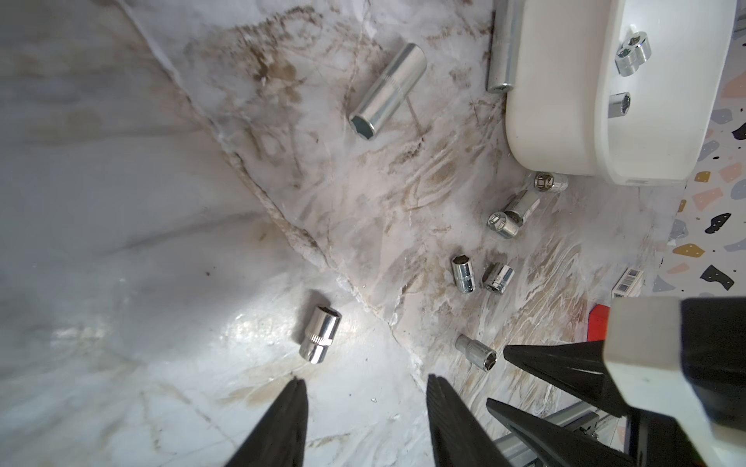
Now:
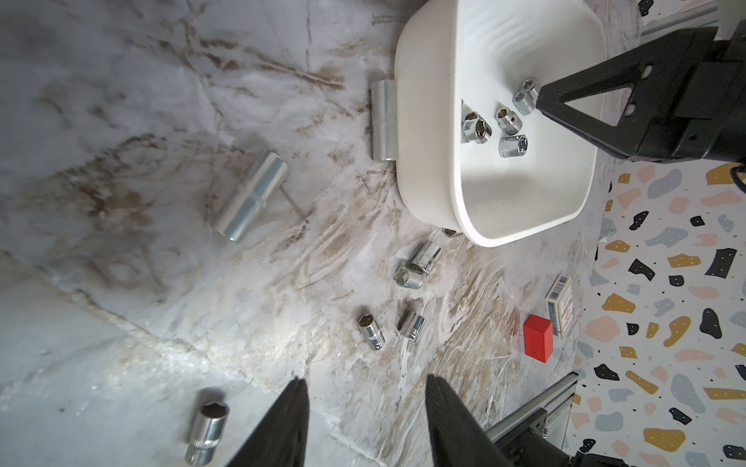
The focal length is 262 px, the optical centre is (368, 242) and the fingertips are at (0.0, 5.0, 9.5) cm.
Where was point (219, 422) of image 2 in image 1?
[335, 322]
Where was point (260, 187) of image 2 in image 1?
[405, 79]
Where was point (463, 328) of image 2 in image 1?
[537, 299]
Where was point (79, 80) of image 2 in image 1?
out of view
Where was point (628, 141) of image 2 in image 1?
out of view
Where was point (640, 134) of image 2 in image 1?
out of view
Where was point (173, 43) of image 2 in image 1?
out of view
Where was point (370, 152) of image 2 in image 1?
[485, 79]
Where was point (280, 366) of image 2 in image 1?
[381, 287]
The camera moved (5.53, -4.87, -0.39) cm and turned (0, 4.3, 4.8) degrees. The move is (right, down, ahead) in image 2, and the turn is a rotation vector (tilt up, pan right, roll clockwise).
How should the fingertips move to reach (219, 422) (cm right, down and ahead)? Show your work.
Match in image 1: (335, 322)
Lens distortion: small
Without the rotation = (335, 322) rotated by (0, -4.3, -4.8) degrees = (322, 326)
Shift in x = 322 - 219 = 103 px
Pixels from centre = 322 - 368 = -46 px
Depth = (focal length × move right - pixels from centre × move ahead) / shift = (262 × 5.53 - (-46) × (-0.39)) / 103 = (1448.86 - 17.94) / 103 = 1430.92 / 103 = 13.9 cm
Right of the camera ≈ -7.9 cm
Down from the camera ≈ 8.9 cm
Offset = (right, down, depth) - fingertips = (-7.9, 8.9, 13.9) - (0.0, 5.0, 9.5) = (-7.9, 3.9, 4.4) cm
Would the fingertips close on that exact spot? no
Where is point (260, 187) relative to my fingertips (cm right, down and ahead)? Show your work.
Match in image 1: (405, 79)
Lens distortion: small
Without the rotation = (405, 79) rotated by (0, -4.3, -4.8) degrees = (371, 78)
Shift in x = 371 - 260 = 111 px
Pixels from centre = 371 - 368 = 3 px
Depth = (focal length × move right - pixels from centre × move ahead) / shift = (262 × 5.53 - 3 × (-0.39)) / 111 = (1448.86 - (-1.17)) / 111 = 1450.03 / 111 = 13.1 cm
Right of the camera = (x - centre x) × depth / focal length = (260 - 368) × 13.1 / 262 = -5.4 cm
Down from the camera = (y - centre y) × depth / focal length = (187 - 242) × 13.1 / 262 = -2.8 cm
Offset = (right, down, depth) - fingertips = (-5.4, -2.8, 13.1) - (0.0, 5.0, 9.5) = (-5.4, -7.8, 3.6) cm
Would the fingertips close on that exact spot? no
